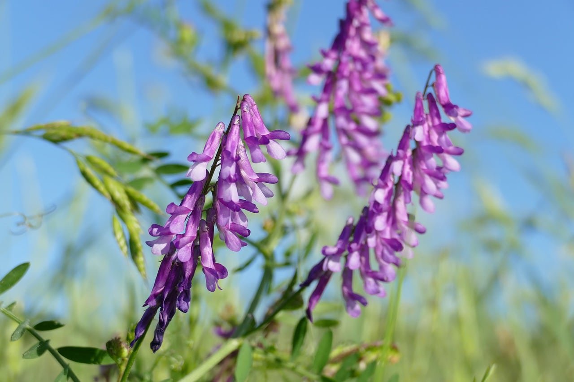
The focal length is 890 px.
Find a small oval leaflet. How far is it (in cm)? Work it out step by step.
Position in the image: (86, 355)
Endpoints: (56, 349), (113, 359)
Size in pixels = sqrt((113 - 56)**2 + (359 - 349)**2) = 58 px
Real size ~ 1.5 cm
Depth = focal length * real size / size in pixels = 890 * 1.5 / 58 = 23.0 cm
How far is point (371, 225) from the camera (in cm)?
23.6
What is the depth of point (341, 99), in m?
0.318
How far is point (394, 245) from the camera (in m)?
0.235
